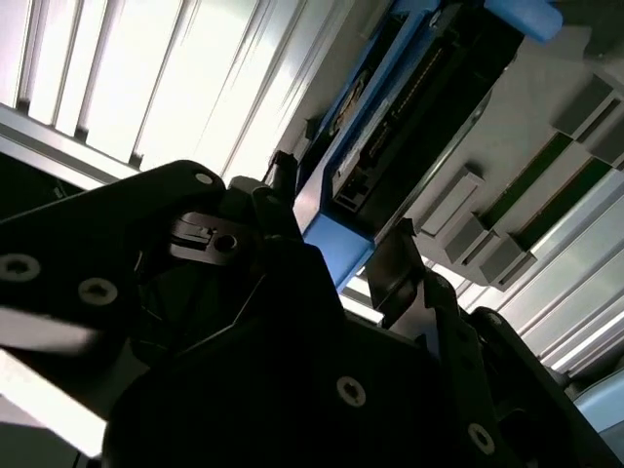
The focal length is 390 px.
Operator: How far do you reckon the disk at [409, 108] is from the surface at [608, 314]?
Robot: about 13.7in
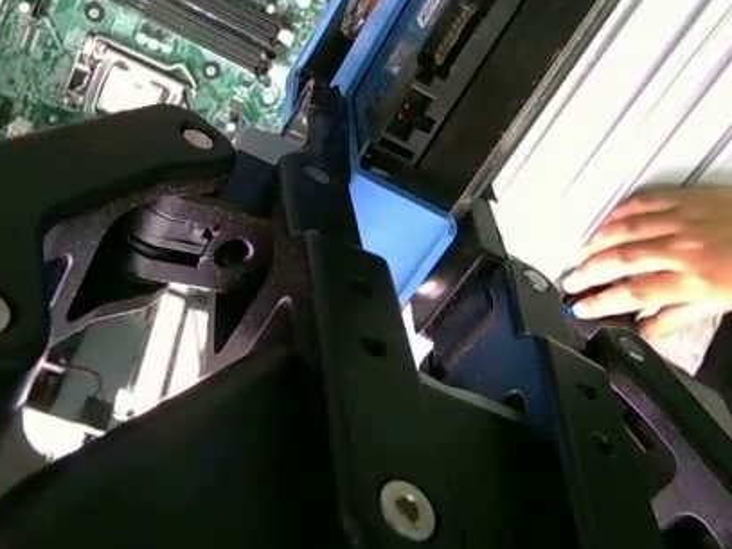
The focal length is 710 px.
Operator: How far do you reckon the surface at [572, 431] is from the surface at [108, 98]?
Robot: about 16.1in
